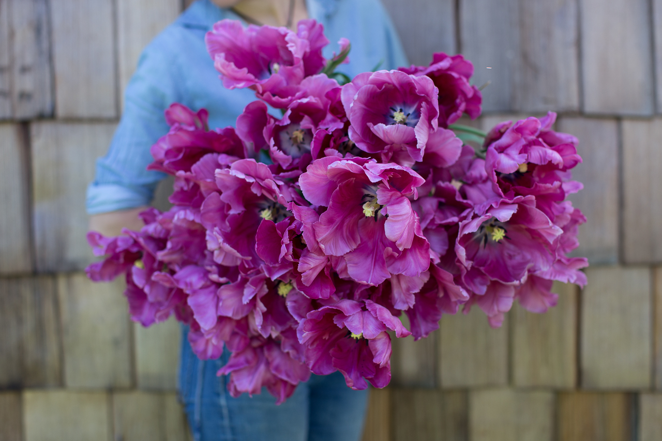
Operator: the blue jeans vs the spot at (93, 344), which is further away
Robot: spot at (93, 344)
Operator: Of the spot at (607, 189) and the bouquet of pink tulips, which is a longer way from the camera?
Robot: spot at (607, 189)
Operator: How far away from the viewer does the magenta tulip bloom at (391, 113) sit (cm)? Leave out the unit.
Robot: 54.9
